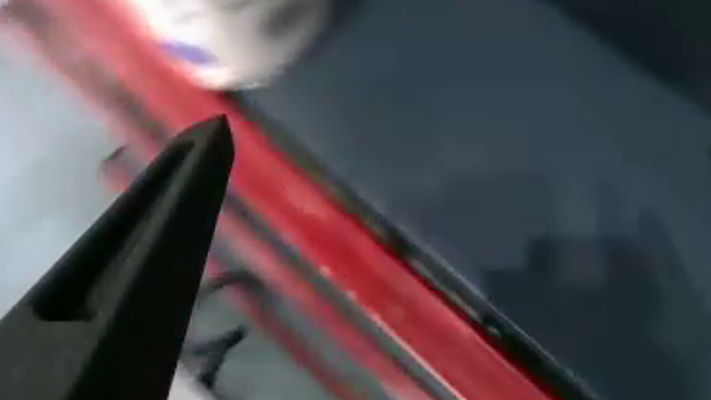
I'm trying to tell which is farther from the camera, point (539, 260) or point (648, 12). Point (648, 12).
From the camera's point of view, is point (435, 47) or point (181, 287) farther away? Point (435, 47).
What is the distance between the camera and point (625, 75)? Roughly 0.264 meters.
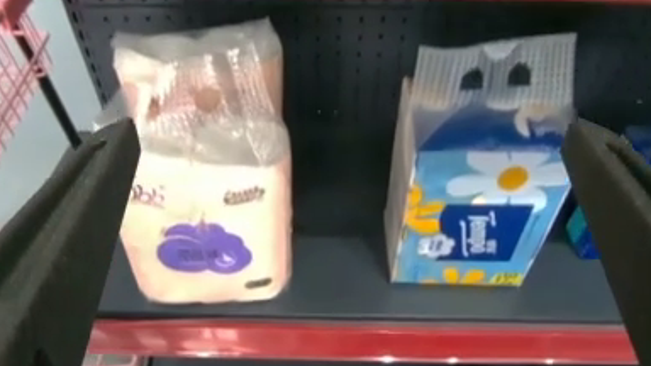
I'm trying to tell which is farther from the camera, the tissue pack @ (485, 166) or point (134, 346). Point (134, 346).
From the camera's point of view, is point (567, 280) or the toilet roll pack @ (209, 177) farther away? Point (567, 280).
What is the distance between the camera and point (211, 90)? Roughly 0.431 meters.
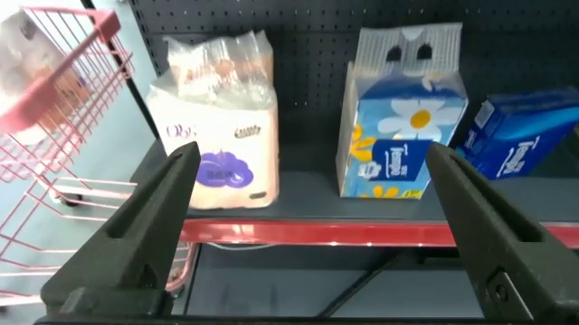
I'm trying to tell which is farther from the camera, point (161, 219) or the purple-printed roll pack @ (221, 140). The purple-printed roll pack @ (221, 140).
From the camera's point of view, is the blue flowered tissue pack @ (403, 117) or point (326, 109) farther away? Point (326, 109).
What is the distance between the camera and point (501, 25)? Roughly 0.500 meters.
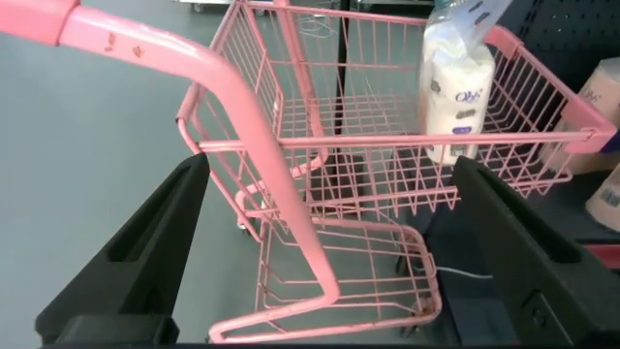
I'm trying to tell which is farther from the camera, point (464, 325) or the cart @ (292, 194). Point (464, 325).
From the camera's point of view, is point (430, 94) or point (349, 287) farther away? Point (349, 287).
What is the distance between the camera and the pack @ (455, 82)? Roughly 0.402 meters.
